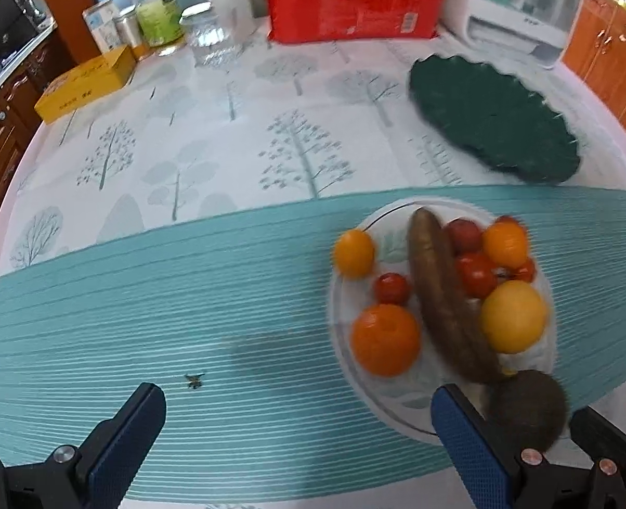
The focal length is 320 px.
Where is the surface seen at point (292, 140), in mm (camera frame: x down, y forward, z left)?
(-116, 311, 19)

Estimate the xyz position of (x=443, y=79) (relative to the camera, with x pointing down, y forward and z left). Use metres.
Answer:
(-0.237, 0.355, -0.173)

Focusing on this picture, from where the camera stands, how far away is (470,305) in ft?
0.646

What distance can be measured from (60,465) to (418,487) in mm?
210

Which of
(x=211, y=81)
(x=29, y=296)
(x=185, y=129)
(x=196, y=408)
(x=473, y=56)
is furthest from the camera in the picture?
(x=473, y=56)

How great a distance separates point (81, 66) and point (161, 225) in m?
0.459

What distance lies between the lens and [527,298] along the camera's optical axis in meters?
0.181

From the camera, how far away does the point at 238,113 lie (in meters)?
0.338

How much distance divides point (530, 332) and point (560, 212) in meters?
0.189

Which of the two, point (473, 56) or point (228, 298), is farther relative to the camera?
point (473, 56)

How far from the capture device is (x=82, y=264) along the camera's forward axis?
252 mm

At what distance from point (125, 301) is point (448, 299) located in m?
0.249

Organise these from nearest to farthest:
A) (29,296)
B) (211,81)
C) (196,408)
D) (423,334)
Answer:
(196,408) < (423,334) < (29,296) < (211,81)

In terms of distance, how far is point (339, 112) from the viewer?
13.10 inches

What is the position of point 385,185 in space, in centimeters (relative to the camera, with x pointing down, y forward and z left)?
(-6.4, 28.1, -6.5)

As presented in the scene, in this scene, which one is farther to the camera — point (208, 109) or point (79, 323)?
point (208, 109)

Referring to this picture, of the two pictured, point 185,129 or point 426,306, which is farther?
point 185,129

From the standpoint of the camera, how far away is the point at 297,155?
30.1 centimetres

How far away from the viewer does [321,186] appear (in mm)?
281

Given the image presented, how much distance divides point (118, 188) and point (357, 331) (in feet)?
0.933

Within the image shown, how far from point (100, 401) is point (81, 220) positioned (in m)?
0.194

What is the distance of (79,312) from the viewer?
0.751ft

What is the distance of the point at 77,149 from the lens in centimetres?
33.9
